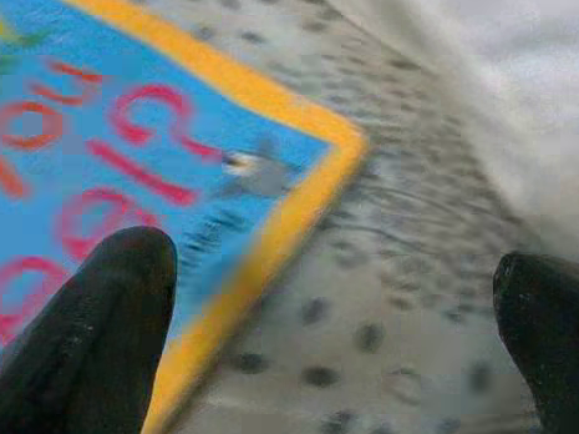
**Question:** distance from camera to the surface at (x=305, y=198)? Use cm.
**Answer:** It's about 15.3 centimetres away.

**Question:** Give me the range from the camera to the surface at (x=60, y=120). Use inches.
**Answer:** That's 6.3 inches.

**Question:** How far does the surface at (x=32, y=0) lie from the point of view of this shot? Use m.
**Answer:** That's 0.189 metres.

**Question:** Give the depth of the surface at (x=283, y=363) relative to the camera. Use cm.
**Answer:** The camera is 13.3 centimetres from the surface at (x=283, y=363).

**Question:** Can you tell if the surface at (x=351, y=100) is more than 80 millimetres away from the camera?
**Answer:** yes

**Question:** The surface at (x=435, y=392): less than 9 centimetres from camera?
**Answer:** no

